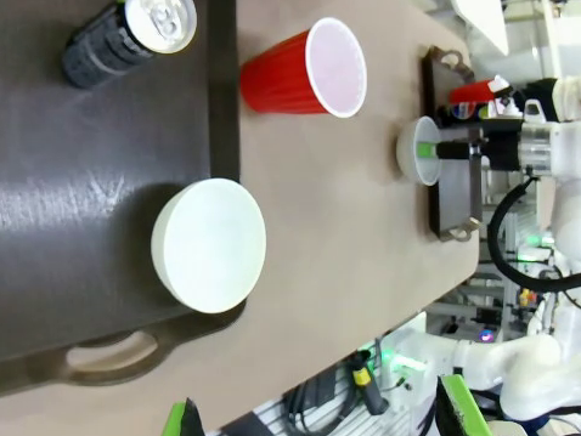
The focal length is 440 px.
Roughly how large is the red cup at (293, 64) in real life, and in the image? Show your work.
Physical size ≈ 12.5 cm
Edge pixels: (247, 62), (366, 69)
Size in pixels = √((366 − 247)² + (69 − 62)²) = 119 px
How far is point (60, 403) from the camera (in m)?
0.306
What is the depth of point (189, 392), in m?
0.411
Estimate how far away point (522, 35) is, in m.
3.189
